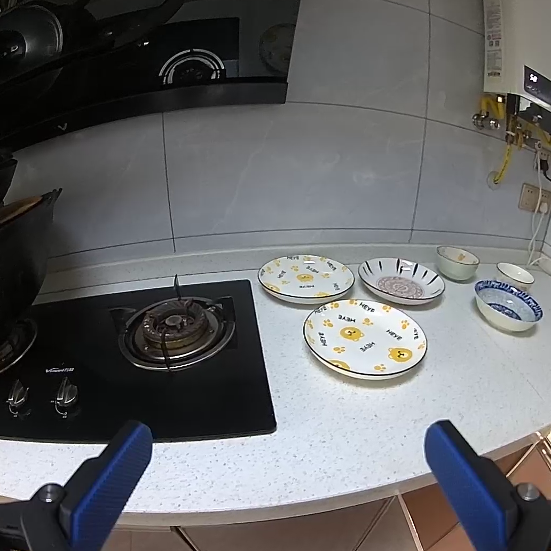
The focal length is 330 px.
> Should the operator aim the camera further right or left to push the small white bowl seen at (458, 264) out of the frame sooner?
left
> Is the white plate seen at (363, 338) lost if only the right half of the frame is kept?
no
